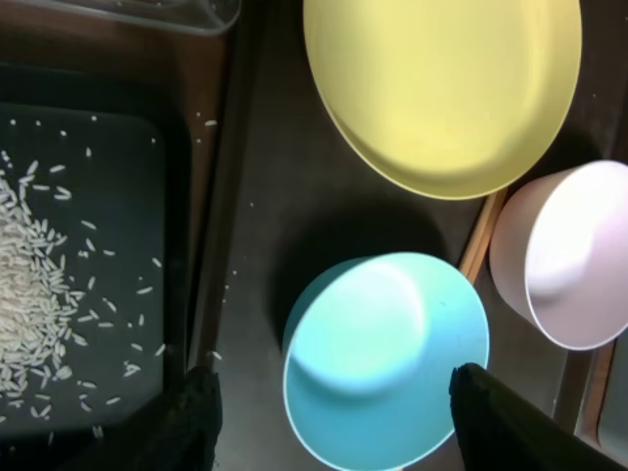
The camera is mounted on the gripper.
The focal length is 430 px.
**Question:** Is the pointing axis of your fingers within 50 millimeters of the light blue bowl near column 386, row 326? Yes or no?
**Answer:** no

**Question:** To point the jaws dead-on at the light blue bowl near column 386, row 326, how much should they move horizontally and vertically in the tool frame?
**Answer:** 1.3 inches to the right, 3.8 inches down

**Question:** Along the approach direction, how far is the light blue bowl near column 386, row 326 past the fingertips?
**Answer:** 5.7 inches

